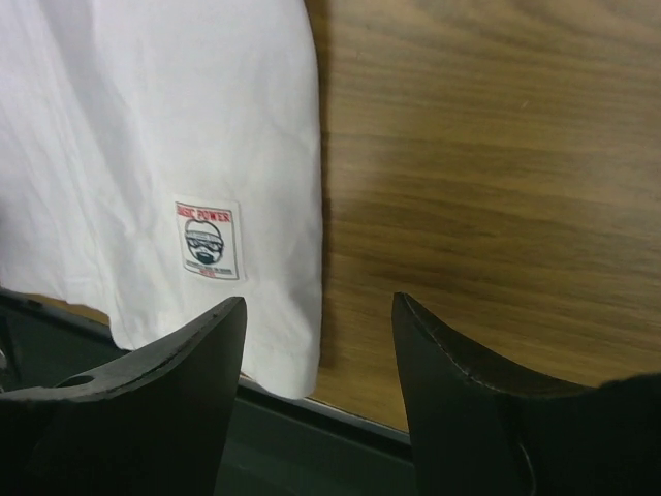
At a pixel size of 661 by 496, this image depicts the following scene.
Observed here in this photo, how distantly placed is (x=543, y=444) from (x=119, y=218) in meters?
0.20

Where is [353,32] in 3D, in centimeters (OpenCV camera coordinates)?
(0.7, -7.3, 13.6)

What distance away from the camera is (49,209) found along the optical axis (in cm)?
23.5

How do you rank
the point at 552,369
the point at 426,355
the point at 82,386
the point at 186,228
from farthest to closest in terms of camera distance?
the point at 186,228 > the point at 552,369 > the point at 426,355 > the point at 82,386

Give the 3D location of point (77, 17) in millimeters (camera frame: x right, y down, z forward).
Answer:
(-110, -101, 175)

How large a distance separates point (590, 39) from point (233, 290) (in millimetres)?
164

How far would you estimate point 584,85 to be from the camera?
0.383 feet

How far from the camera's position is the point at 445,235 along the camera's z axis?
152 millimetres

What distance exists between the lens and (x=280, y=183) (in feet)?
0.54

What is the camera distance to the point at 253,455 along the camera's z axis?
0.26m

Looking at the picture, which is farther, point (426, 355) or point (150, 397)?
point (426, 355)

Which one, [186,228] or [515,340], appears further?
[186,228]

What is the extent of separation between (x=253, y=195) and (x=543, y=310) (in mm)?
122

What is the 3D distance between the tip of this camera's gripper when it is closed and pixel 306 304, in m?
0.04

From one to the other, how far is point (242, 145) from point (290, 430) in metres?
0.16

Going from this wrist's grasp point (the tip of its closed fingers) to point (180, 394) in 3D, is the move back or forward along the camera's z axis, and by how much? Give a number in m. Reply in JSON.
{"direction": "back", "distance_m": 0.063}

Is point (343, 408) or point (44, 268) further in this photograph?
point (44, 268)

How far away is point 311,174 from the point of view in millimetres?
160

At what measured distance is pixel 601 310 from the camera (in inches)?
5.53

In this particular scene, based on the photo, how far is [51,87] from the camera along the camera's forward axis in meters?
0.19

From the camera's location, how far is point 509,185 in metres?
0.14

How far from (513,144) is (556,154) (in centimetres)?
1.3

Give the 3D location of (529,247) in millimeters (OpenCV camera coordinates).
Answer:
(69, -1, 142)

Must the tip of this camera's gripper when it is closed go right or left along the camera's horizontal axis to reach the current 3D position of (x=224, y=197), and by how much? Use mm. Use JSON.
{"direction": "left", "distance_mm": 42}

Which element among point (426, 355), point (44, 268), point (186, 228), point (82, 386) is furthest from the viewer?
point (44, 268)

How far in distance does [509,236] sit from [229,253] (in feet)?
0.39

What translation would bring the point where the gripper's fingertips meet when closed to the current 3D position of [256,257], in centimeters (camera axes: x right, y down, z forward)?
(-2.9, -1.6, 3.4)
